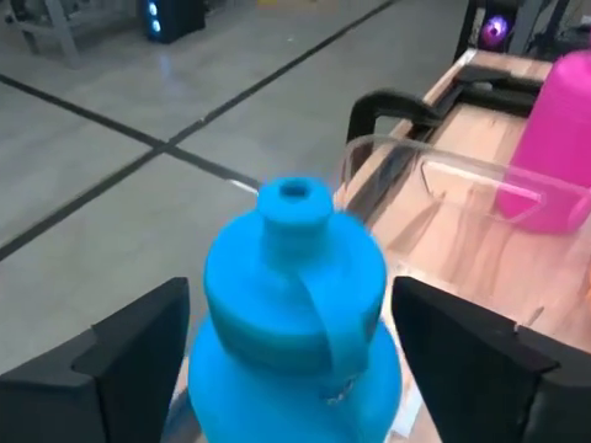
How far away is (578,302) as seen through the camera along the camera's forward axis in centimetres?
31.1

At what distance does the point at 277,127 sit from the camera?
2202 mm

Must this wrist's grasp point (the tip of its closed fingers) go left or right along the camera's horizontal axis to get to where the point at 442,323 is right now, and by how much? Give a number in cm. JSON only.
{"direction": "right", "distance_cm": 3.0}

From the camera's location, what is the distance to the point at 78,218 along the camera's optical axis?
1.648 m

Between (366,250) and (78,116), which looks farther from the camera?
(78,116)

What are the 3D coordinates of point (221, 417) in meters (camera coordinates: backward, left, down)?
(-0.112, 0.021, 0.056)

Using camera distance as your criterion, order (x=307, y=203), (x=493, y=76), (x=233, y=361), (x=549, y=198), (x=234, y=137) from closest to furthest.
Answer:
(x=307, y=203) < (x=233, y=361) < (x=549, y=198) < (x=493, y=76) < (x=234, y=137)

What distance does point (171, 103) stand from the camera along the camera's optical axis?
7.966 ft

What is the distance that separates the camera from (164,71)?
278.1cm

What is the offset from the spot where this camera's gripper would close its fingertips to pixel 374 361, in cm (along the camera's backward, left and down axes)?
(-1.0, -2.3, 2.1)

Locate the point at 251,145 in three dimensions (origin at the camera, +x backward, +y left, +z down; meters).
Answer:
(-2.064, 0.230, -0.392)

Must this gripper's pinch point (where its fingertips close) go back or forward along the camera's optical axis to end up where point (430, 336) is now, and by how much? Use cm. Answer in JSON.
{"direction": "back", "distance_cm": 1.9}

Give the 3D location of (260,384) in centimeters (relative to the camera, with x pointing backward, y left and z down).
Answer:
(-10.5, 0.9, 4.3)

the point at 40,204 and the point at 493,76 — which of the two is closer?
the point at 493,76

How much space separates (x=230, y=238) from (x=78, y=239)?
5.554ft

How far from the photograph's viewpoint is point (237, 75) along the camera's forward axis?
107.41 inches

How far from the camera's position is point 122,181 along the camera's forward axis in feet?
6.058

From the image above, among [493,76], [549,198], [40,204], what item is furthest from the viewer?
[40,204]

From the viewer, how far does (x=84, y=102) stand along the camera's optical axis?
2.457 m

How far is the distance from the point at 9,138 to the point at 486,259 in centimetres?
259.6

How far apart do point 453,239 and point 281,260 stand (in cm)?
30.9

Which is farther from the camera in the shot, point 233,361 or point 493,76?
point 493,76

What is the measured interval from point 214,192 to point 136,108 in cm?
103.7

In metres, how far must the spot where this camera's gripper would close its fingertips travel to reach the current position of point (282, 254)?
0.025

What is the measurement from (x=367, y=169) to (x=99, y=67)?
3.123 metres

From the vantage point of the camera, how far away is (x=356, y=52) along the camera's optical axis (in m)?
2.996

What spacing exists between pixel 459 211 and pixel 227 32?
11.362 feet
